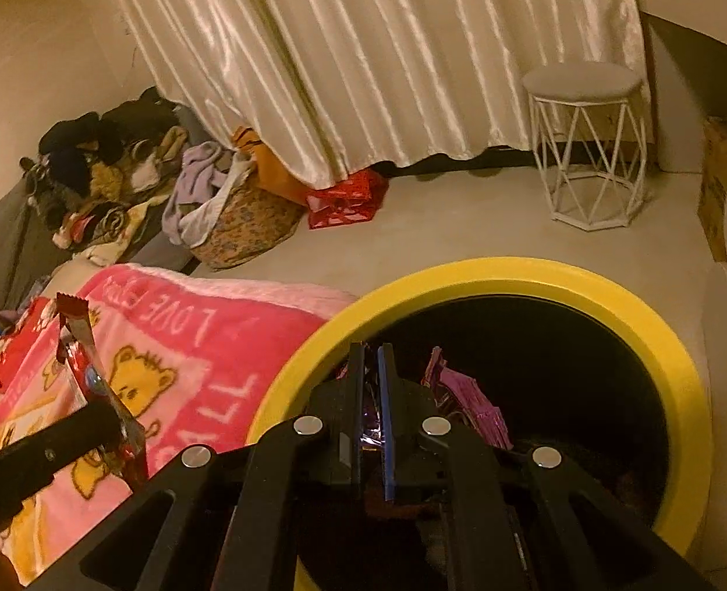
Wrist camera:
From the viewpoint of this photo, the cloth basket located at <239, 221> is 1405 mm away.
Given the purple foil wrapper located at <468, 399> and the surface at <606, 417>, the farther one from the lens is the surface at <606, 417>.
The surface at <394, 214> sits 1374 mm from the camera.
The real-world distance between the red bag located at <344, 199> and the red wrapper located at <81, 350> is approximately 1406 mm.
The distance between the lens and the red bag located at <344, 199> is 1461 mm.
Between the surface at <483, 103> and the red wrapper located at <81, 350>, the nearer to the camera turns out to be the red wrapper located at <81, 350>.
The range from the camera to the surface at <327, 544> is 186 mm.
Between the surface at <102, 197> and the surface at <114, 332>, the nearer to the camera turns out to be the surface at <114, 332>.
